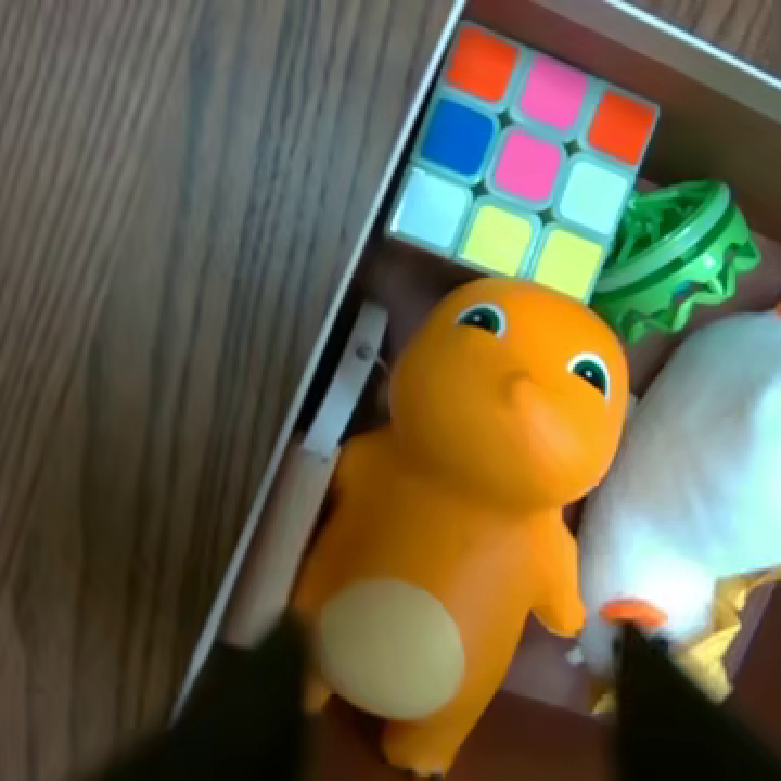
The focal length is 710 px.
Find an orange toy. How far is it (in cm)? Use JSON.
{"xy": [443, 556], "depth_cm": 17.3}
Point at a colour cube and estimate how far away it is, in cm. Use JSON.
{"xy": [519, 176], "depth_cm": 18.3}
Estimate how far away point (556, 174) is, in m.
0.185
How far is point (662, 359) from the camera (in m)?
0.248
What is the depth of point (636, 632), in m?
0.199
